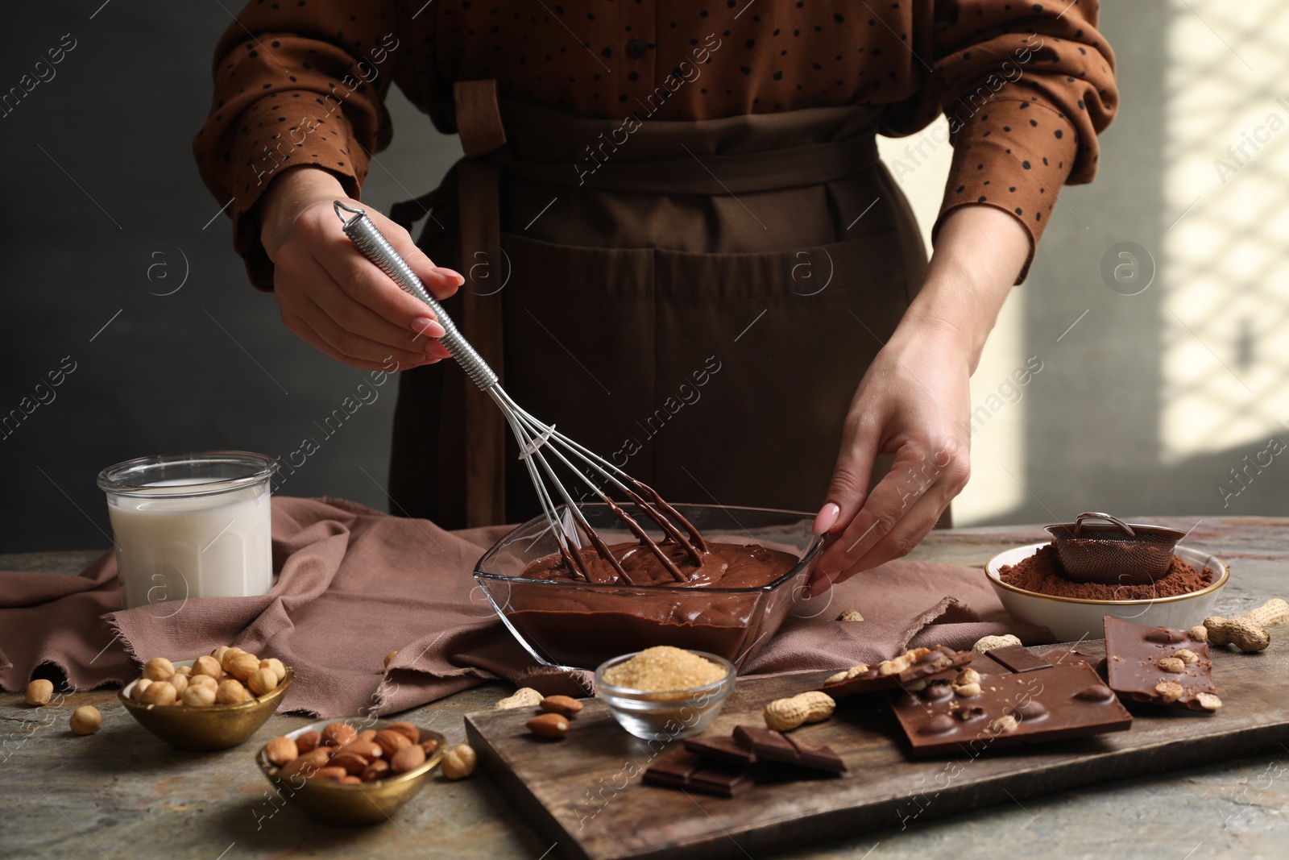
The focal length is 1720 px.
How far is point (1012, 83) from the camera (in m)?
1.188
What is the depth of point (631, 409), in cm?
128.3
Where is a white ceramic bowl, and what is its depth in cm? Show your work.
Position in the image: (1093, 612)
Edge pixels: (1000, 599), (1215, 599)
Span in the image = 1215 − 1000 = 215 px
Physical span ≈ 12.6 cm
Distance = focal length × physical span ÷ span in the image = 1720 × 12.6 ÷ 215 = 100.8 cm
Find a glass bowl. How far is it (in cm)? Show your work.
Position in the image: (644, 606)
Edge pixels: (493, 606), (807, 575)
Span in the image = √((807 − 493)² + (606 − 575)²) = 316 px
Physical span ≈ 17.7 cm
Distance = focal length × physical span ÷ span in the image = 1720 × 17.7 ÷ 316 = 96.3 cm
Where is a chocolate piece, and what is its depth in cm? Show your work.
Position in the image: (1011, 711)
Edge pixels: (900, 724), (1116, 698)
Span in the image = √((1116 − 900)² + (724 − 698)²) = 218 px
Physical span ≈ 10.8 cm
Distance = focal length × physical span ÷ span in the image = 1720 × 10.8 ÷ 218 = 85.2 cm
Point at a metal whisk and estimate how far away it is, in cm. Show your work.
Position in the image: (541, 434)
Edge pixels: (335, 202), (681, 582)
Span in the image = √((681 − 335)² + (582 − 202)²) = 514 px
Physical span ≈ 30.9 cm
Distance = focal length × physical span ÷ span in the image = 1720 × 30.9 ÷ 514 = 103.4 cm
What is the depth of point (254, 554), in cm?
108.1
